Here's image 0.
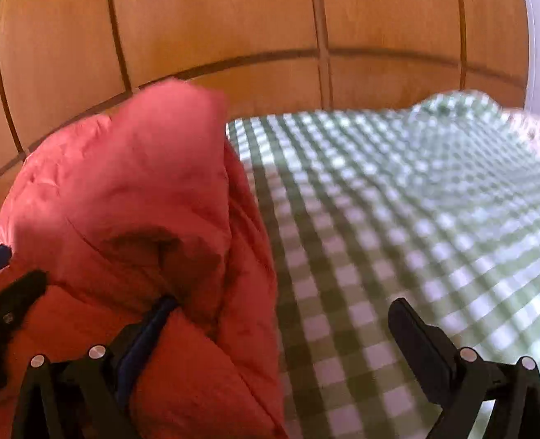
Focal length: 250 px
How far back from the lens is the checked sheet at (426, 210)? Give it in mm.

Approx. 237 mm

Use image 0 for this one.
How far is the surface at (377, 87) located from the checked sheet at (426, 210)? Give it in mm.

Approx. 439 mm

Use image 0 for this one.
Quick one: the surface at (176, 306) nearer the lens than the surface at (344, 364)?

Yes

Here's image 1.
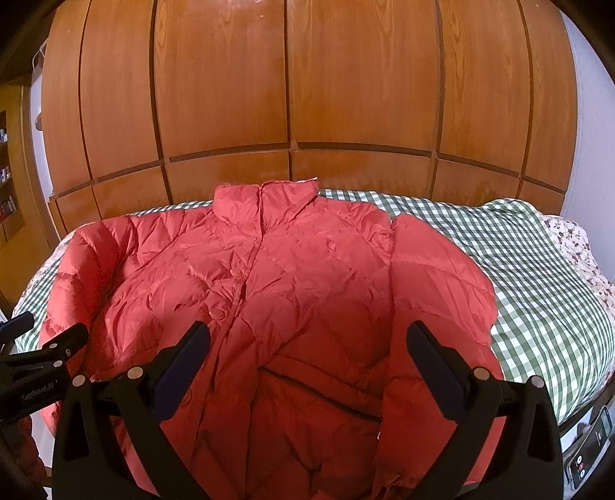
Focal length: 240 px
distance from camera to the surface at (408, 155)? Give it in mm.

Approx. 550 mm

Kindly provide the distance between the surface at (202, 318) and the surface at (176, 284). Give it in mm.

Approx. 68 mm

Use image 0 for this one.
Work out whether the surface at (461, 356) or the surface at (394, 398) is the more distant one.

The surface at (394, 398)

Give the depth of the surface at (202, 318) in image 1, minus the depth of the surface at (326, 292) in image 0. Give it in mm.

32 mm

